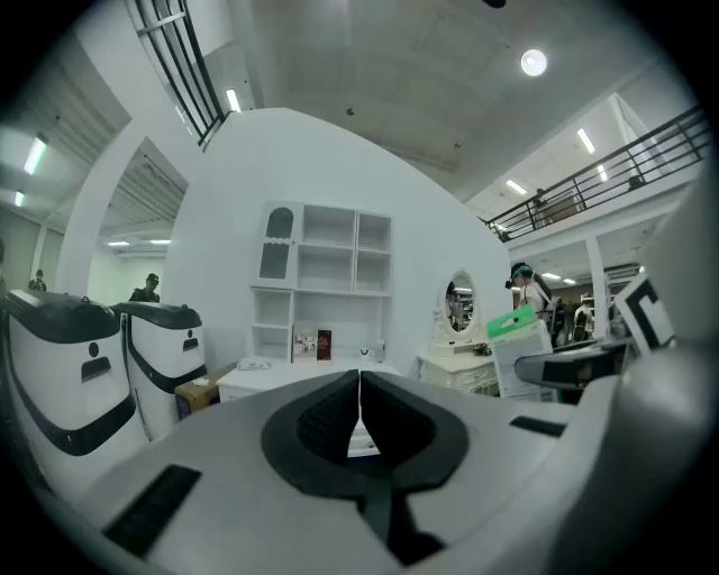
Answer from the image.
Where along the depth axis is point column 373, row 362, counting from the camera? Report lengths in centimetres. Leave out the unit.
121.4
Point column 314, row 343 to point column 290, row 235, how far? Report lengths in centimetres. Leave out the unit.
79.3
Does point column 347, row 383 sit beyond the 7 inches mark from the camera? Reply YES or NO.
NO
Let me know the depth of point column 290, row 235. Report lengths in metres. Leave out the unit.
1.131
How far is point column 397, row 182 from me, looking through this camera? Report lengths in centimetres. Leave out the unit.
164.5
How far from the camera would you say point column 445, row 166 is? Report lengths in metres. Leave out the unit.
4.600
